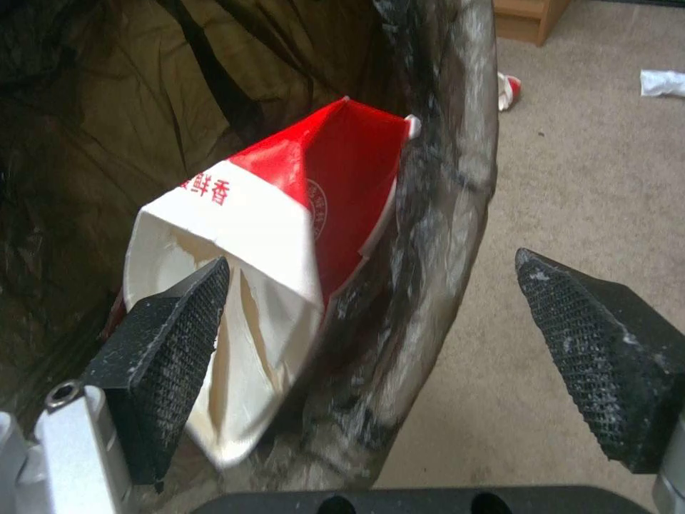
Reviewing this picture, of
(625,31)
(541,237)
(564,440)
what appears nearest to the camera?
(564,440)

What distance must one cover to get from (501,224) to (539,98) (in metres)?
0.36

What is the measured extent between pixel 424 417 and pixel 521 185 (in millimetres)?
430

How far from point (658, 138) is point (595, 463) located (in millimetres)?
603

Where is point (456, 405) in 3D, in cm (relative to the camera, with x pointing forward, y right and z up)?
(48.0, 15.9, -15.5)

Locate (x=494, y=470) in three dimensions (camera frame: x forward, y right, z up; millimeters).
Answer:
(433, 192, -202)

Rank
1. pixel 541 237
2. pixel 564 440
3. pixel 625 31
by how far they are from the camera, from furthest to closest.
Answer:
pixel 625 31
pixel 541 237
pixel 564 440

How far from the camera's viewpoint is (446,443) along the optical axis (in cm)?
45.6

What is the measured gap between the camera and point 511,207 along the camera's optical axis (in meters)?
0.67

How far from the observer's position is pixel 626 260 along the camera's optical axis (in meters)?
0.58

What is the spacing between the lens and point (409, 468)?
44.6 cm

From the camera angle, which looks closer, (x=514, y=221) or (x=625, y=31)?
(x=514, y=221)

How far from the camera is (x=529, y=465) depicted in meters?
0.43

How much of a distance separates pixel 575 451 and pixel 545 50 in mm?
843

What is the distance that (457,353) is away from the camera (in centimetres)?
51.9

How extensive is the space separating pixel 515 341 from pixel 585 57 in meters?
0.74

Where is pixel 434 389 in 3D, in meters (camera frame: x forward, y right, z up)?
(0.495, 0.132, -0.142)

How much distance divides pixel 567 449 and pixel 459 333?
173mm

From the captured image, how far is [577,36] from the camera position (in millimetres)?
967

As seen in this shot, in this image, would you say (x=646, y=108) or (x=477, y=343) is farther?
(x=646, y=108)

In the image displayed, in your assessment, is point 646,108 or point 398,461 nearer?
point 398,461

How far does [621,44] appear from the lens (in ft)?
3.03

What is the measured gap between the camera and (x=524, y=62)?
0.93m
